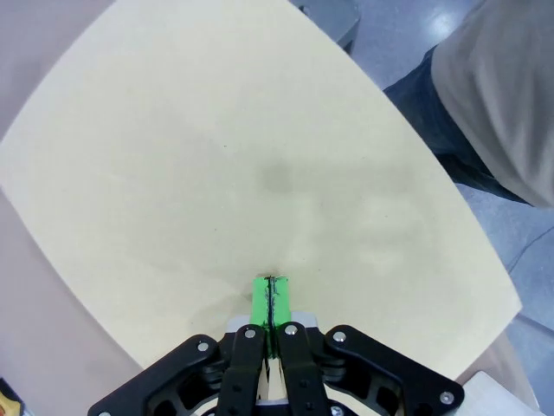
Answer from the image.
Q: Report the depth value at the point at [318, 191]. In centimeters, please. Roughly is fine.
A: 15 centimeters
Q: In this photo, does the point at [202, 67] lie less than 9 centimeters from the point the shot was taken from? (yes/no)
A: no
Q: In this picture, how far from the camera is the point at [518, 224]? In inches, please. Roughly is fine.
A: 46 inches
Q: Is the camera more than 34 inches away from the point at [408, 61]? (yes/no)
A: yes
